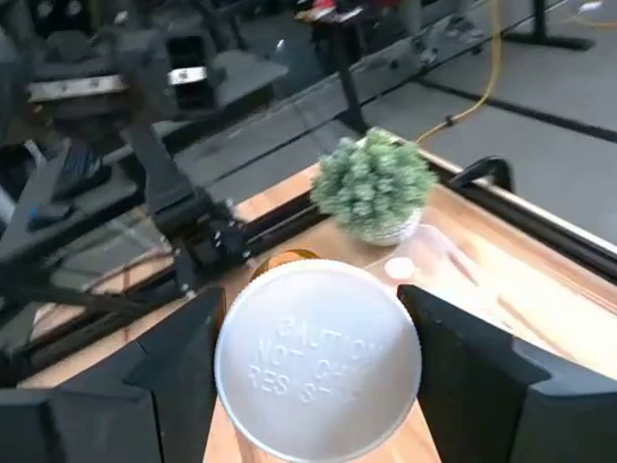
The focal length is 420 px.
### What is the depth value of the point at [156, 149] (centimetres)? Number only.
58.3

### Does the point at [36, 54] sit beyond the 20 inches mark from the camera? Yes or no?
No

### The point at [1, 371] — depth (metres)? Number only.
0.582

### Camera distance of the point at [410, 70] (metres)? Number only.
3.251

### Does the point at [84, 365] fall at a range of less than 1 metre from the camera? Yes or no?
Yes

